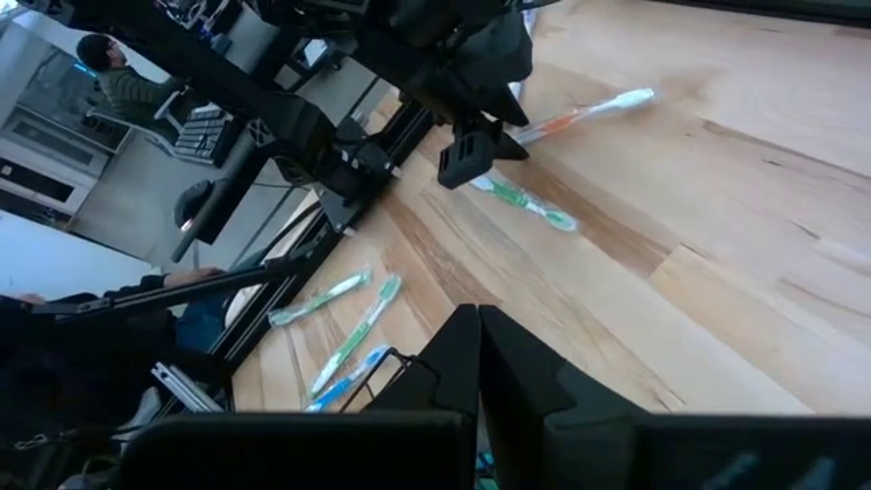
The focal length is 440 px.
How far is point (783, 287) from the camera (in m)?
0.272
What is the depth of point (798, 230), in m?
0.279
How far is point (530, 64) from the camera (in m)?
0.372
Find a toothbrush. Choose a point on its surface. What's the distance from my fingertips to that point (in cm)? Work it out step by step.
Where the fingertips would meet: pixel (479, 322), depth ≈ 10.9 cm
Toothbrush: pixel (388, 291), depth ≈ 51.3 cm
Ahead = object depth − fingertip depth = 51.3 − 10.9 = 40.4 cm
Right of the fingertips ≈ -6.6 cm
Down from the fingertips ≈ 3.4 cm
Straight-line distance = √(ahead² + right² + down²) = √(40.4² + (-6.6)² + 3.4²) = 41.1 cm
